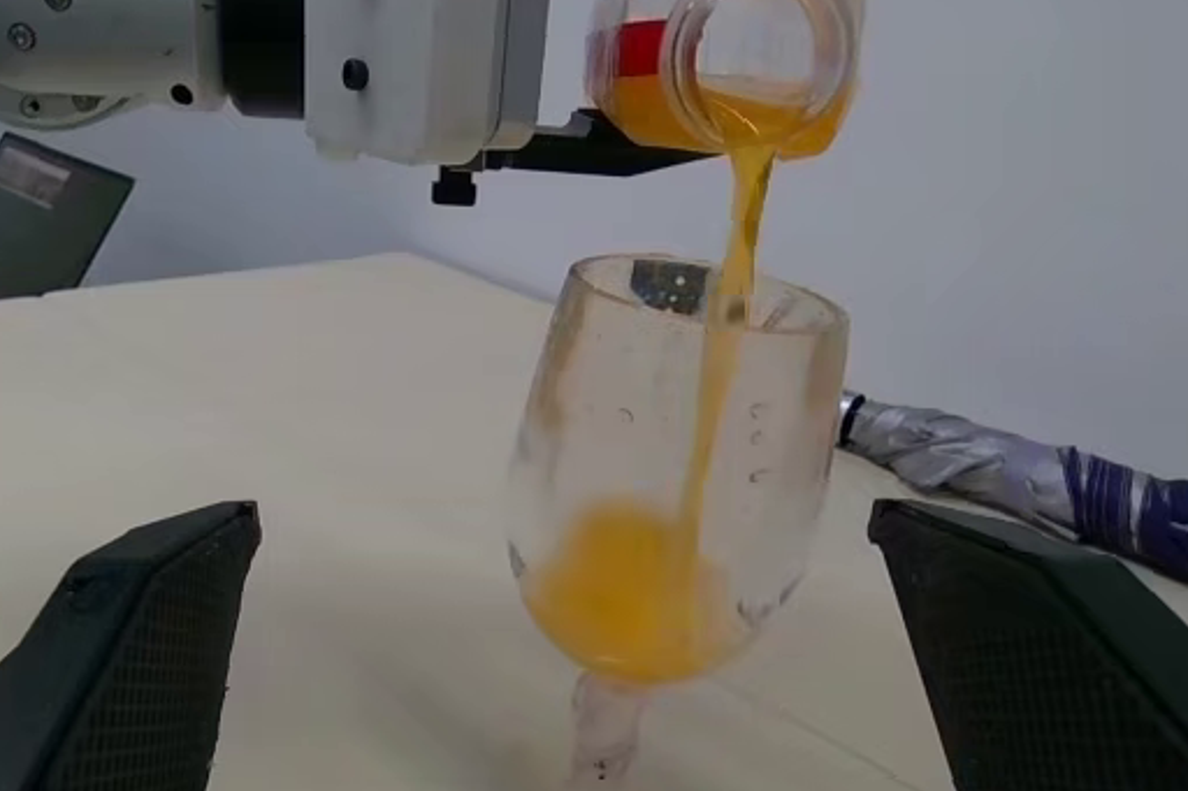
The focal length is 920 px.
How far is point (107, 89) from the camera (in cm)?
21.2
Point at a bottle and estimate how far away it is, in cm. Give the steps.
Location: (687, 19)
Edge pixels: (591, 38), (854, 63)
Span in pixels = √((854 − 591)² + (63 − 38)²) = 264 px
Actual span ≈ 5.4 cm
Distance from the camera = focal length × actual span ÷ span in pixels = 920 × 5.4 ÷ 264 = 18.8 cm
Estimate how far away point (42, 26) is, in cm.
20.0
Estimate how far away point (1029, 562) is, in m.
0.08
